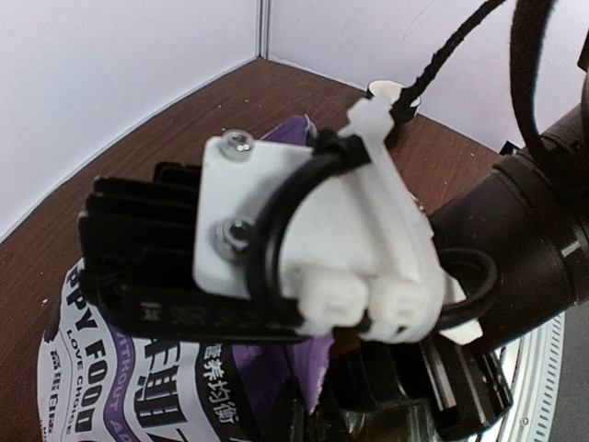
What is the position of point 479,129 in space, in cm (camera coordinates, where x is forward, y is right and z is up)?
(64.4, 43.2, 24.7)

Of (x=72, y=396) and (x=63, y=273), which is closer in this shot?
(x=72, y=396)

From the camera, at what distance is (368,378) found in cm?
8.1

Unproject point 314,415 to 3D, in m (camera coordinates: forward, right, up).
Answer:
(0.072, 0.003, -0.049)

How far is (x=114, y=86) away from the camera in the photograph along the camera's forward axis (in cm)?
46.3

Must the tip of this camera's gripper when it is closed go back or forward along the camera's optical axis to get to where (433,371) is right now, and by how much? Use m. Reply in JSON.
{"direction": "back", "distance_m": 0.023}

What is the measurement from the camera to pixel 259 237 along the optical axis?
47 millimetres

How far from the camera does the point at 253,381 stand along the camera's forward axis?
4.17 inches

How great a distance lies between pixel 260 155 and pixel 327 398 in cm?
6.5

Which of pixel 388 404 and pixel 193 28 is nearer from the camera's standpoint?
pixel 388 404

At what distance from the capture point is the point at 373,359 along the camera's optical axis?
3.27 inches

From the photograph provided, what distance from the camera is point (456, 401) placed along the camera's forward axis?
0.205ft

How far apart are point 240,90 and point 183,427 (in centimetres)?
66.4

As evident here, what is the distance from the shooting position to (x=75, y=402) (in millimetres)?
135

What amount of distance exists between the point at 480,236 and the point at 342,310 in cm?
6.0

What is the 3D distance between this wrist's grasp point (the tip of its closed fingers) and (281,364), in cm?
1.5

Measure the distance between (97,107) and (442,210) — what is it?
593mm

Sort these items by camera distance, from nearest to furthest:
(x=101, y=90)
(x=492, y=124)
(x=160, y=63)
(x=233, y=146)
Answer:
(x=233, y=146) → (x=101, y=90) → (x=160, y=63) → (x=492, y=124)

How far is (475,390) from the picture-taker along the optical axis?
6.3 cm

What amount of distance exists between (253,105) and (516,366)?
0.647 metres

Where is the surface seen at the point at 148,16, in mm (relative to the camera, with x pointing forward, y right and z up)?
(440, -291, 406)

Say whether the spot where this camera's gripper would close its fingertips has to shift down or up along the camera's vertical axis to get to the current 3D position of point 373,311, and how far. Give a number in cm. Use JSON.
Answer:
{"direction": "up", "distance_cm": 4.1}

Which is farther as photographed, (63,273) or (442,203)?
(442,203)

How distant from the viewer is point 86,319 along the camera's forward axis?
6.12 inches

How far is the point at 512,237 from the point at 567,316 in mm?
484

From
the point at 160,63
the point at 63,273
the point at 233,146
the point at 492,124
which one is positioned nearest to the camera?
the point at 233,146

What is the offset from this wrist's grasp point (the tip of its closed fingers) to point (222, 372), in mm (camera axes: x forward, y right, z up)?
(17, -33, -3)
